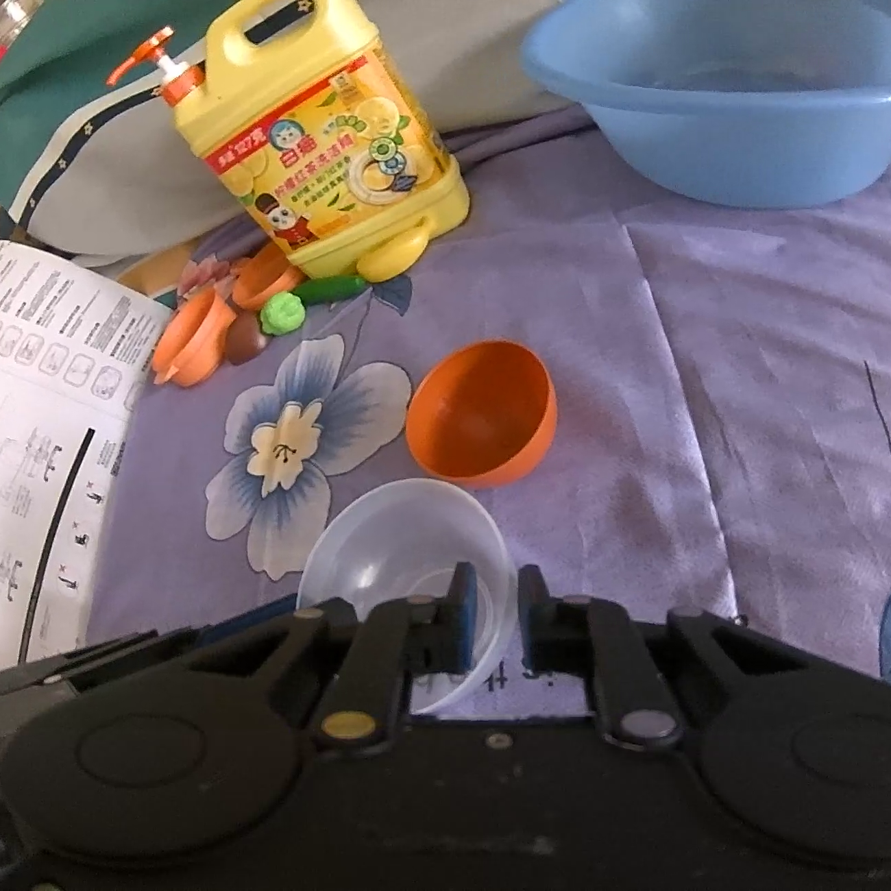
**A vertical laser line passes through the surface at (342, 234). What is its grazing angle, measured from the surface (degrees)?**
Around 2 deg

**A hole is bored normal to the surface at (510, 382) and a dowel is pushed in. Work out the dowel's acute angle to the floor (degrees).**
Around 39 deg

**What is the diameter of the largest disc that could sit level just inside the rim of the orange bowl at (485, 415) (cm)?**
Around 6.0cm

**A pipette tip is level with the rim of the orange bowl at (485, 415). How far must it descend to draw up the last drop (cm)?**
Around 2.6cm

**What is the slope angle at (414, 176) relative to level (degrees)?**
Around 88 deg

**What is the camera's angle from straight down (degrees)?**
Around 41 deg

